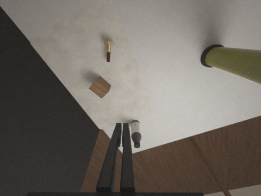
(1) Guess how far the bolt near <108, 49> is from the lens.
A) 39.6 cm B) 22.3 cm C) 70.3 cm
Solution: A) 39.6 cm
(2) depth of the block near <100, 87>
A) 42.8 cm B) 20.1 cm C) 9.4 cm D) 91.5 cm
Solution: A) 42.8 cm
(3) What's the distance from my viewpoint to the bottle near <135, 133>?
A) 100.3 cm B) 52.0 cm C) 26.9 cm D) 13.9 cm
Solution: B) 52.0 cm
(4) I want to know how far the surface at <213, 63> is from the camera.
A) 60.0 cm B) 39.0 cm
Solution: B) 39.0 cm
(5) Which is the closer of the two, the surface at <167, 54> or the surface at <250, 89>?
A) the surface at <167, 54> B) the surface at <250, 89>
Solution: A) the surface at <167, 54>
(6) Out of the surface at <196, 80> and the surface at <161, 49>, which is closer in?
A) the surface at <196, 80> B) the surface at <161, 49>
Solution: B) the surface at <161, 49>
